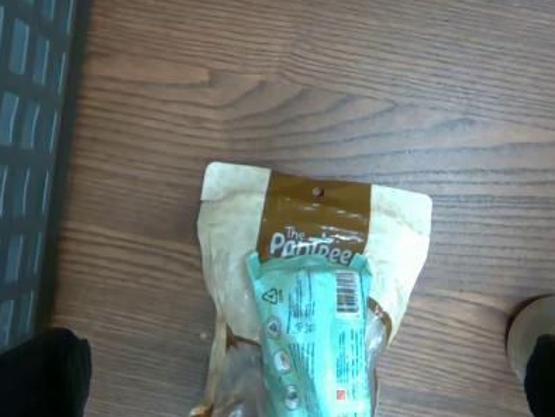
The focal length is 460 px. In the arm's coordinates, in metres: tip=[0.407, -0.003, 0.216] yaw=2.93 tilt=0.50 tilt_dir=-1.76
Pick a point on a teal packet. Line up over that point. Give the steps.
Teal packet: pixel (312, 292)
Going straight down, the gripper lands at: (303, 262)
Error right in the image ≈ 0.006 m
Error up in the image ≈ -0.016 m
Image right, in the arm's axes = (cos(yaw), sin(yaw)) = (cos(2.93), sin(2.93)) = (-0.978, 0.210)
Image up, in the arm's axes = (-sin(yaw), cos(yaw)) = (-0.210, -0.978)
Move = error right × image right + error up × image up = 0.006 × (-0.978, 0.210) + (-0.016) × (-0.210, -0.978) = (-0.003, 0.017) m
New position = tip + move = (0.407, -0.003) + (-0.003, 0.017) = (0.404, 0.014) m
Distance to move = √((-0.003)² + 0.017²) = 0.017 m
Lined up to begin with (within 0.02 m)? 0.017 < 0.02, so yes
